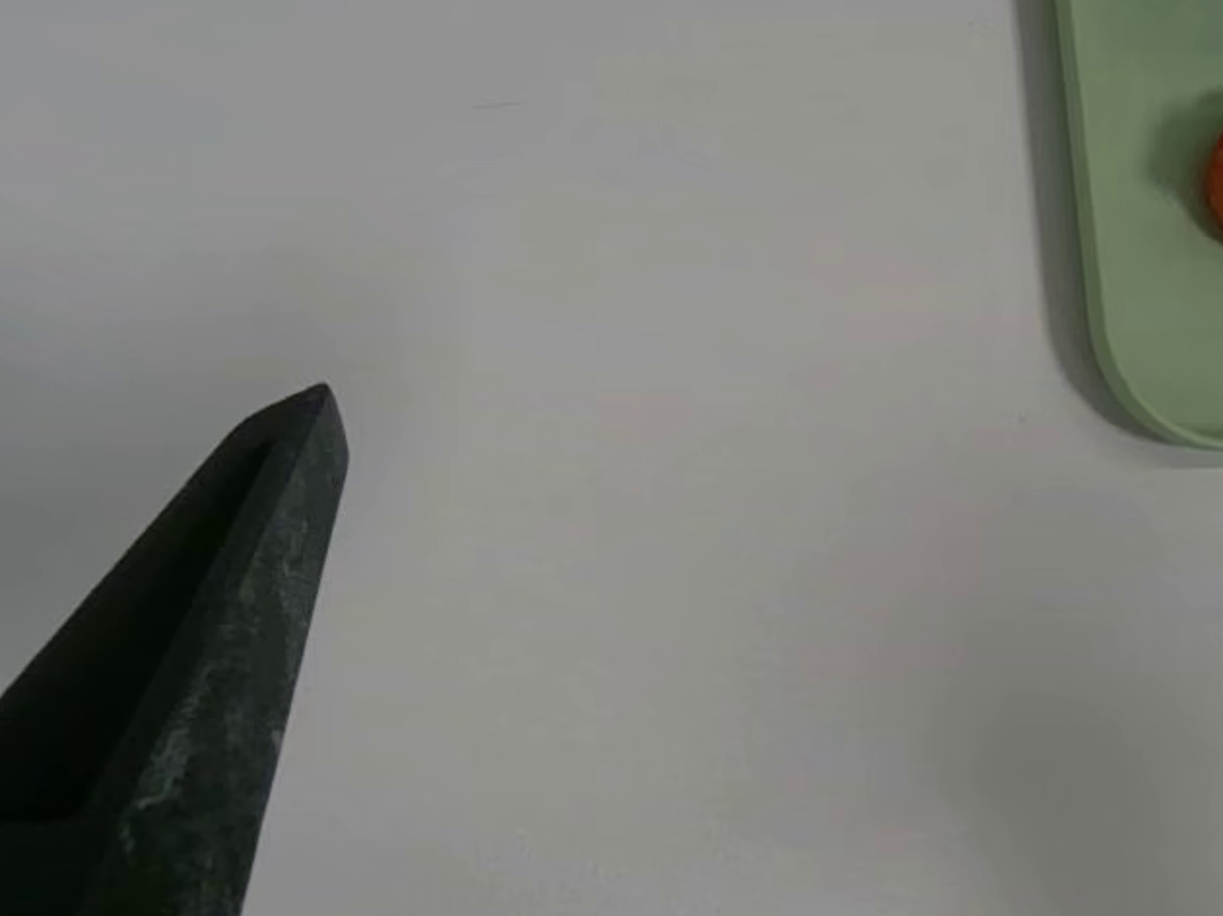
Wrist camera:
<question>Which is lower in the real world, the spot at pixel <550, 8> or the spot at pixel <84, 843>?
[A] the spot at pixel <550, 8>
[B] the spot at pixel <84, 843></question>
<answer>A</answer>
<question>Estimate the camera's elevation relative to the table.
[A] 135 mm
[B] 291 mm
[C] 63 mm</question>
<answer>B</answer>
